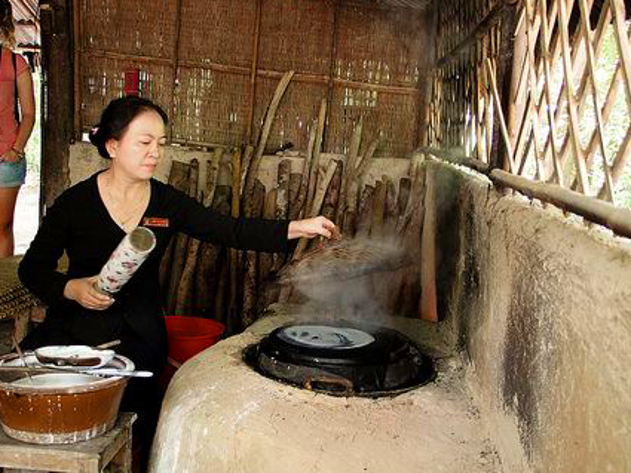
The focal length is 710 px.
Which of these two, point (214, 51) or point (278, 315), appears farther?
point (214, 51)

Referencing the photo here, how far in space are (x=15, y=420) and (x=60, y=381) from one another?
0.62 feet

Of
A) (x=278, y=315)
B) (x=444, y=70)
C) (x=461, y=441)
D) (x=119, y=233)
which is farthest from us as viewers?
(x=444, y=70)

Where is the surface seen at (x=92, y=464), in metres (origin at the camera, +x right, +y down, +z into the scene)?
(-0.75, 0.77, 2.32)

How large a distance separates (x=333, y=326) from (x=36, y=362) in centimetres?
138

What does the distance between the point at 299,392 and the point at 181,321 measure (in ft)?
6.31

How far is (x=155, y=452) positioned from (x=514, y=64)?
212cm

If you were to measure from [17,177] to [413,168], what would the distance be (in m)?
2.86

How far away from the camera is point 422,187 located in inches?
200

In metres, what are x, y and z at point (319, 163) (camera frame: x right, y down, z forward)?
(0.03, -0.57, 5.61)

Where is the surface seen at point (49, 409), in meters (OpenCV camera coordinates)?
(-0.88, 0.57, 2.30)

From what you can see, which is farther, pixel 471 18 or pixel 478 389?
pixel 471 18

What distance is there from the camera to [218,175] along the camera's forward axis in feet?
18.1

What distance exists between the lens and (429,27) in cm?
549

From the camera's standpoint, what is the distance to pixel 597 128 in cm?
183

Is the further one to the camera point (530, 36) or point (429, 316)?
point (429, 316)

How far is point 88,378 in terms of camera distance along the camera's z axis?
241cm

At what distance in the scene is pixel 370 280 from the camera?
3858mm

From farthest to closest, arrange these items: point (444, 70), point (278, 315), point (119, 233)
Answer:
1. point (444, 70)
2. point (278, 315)
3. point (119, 233)

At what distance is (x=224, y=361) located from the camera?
2.99m

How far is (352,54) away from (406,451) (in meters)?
3.91

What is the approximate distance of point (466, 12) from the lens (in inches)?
163

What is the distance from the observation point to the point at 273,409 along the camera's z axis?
251cm
